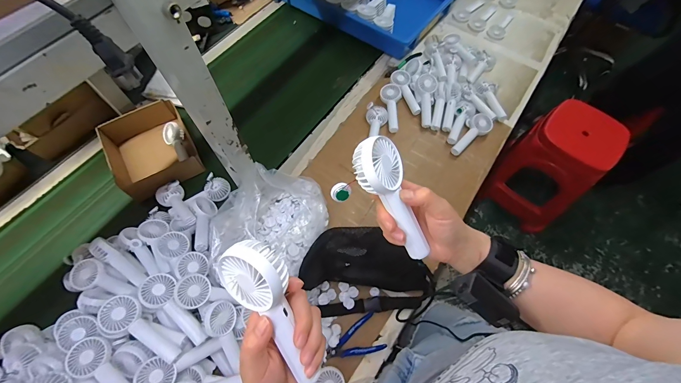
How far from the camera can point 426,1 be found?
105.8cm

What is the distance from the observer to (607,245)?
141.1 cm

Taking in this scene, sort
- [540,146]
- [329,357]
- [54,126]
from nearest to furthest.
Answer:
[329,357], [54,126], [540,146]

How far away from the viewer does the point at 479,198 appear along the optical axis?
4.825 feet

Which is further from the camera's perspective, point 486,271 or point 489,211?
point 489,211

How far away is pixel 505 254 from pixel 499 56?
2.749 feet

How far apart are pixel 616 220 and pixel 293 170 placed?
65.18 inches

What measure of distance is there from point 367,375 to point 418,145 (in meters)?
0.55

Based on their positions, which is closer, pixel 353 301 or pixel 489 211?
pixel 353 301

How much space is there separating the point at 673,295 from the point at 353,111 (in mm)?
1635

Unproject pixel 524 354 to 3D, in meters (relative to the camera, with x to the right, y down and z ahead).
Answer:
(0.139, 0.123, 0.225)

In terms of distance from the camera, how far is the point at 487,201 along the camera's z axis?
1.46 m

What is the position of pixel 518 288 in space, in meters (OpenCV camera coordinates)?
(0.196, 0.108, 0.330)

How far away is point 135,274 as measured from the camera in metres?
0.59

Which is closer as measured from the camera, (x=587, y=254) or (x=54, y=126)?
(x=54, y=126)

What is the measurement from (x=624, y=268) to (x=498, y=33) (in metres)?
1.22

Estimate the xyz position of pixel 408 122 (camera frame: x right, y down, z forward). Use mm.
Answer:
(189, -190, 827)

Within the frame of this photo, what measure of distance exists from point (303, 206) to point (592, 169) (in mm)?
1071

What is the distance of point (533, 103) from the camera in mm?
1586

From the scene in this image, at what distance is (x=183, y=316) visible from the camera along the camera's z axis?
1.661ft

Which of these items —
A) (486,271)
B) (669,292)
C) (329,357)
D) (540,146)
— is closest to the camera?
(486,271)

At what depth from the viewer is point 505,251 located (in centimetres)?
33.0

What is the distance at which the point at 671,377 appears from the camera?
17.6 cm
